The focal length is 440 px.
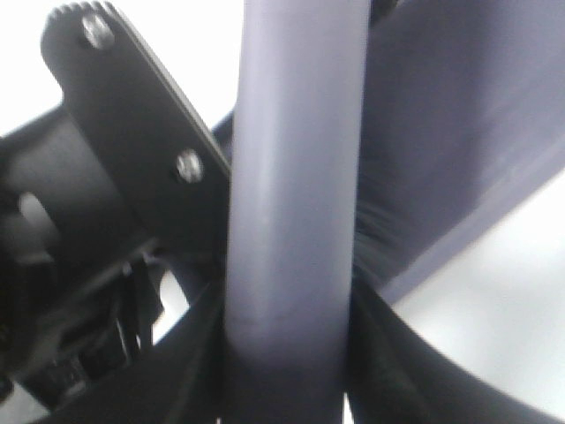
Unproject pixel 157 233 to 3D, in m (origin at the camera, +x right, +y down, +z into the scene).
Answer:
(-0.036, 0.011, 0.127)

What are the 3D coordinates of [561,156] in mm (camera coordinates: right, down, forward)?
(102, -15, 164)

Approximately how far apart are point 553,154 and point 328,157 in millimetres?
116

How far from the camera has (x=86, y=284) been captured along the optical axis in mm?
131

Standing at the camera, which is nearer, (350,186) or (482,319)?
(350,186)

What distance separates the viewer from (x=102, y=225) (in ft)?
0.420

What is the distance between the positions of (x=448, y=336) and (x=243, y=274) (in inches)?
4.79

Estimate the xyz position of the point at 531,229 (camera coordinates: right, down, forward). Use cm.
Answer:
(9.4, 1.2, 16.8)

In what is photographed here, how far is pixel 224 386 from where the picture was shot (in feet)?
0.320

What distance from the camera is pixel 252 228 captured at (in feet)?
0.309

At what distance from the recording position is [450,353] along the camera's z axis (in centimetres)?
18.1

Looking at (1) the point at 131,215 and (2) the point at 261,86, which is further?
(1) the point at 131,215

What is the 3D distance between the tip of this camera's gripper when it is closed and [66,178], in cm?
7.2

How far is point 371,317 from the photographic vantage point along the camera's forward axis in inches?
3.74

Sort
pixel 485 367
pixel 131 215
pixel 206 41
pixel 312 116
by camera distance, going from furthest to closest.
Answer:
pixel 206 41, pixel 485 367, pixel 131 215, pixel 312 116

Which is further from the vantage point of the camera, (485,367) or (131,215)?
(485,367)

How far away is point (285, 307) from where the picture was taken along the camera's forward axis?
0.092 meters

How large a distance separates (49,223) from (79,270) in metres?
0.016

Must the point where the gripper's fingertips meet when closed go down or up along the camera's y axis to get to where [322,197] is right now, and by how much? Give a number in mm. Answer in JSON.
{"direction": "up", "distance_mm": 31}

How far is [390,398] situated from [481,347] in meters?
0.115

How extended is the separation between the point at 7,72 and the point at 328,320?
13.14 inches

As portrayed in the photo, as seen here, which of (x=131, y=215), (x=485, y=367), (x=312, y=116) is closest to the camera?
(x=312, y=116)

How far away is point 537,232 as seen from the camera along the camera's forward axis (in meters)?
0.167

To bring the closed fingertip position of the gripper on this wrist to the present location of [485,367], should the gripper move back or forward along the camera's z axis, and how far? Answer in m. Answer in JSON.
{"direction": "forward", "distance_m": 0.054}

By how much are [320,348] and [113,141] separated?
0.076 m

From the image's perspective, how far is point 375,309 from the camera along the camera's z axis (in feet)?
0.323

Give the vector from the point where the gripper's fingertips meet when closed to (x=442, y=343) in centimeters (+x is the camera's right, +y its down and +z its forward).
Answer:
(6.5, 2.9, 6.2)
